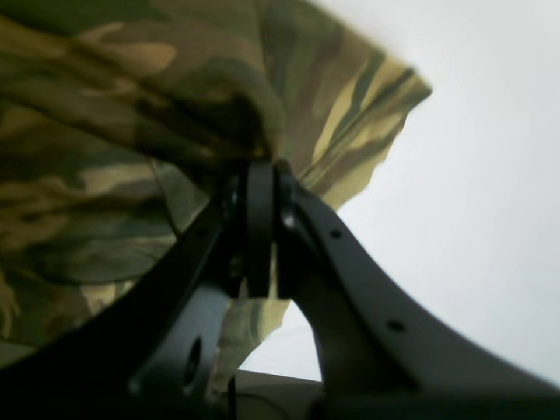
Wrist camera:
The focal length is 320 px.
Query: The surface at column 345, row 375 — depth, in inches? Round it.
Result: It's roughly 3 in from the lens.
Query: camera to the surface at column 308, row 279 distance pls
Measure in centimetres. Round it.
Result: About 9 cm from the camera.
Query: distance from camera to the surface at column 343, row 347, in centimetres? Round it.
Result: 7 cm from the camera.
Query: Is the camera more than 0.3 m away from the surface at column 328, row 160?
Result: no
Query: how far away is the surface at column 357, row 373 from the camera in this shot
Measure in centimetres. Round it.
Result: It's 6 cm away.
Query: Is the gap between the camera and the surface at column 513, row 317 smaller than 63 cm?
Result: yes
